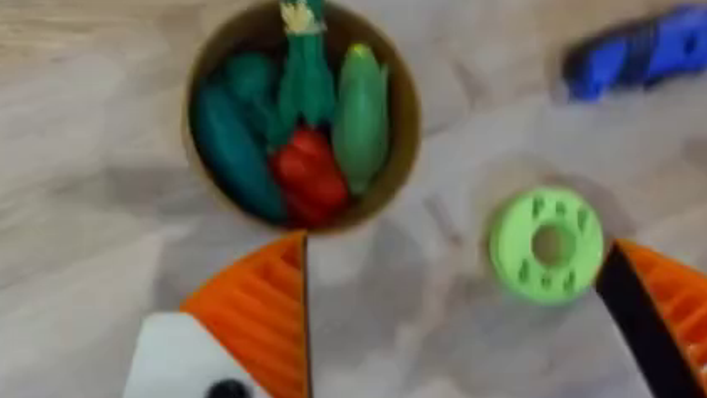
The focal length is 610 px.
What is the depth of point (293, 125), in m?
0.393
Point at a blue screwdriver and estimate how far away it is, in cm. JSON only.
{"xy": [686, 41], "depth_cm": 49.9}
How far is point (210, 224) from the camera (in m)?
0.440
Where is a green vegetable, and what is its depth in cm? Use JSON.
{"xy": [301, 116], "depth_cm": 39.3}
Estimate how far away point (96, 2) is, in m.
0.438
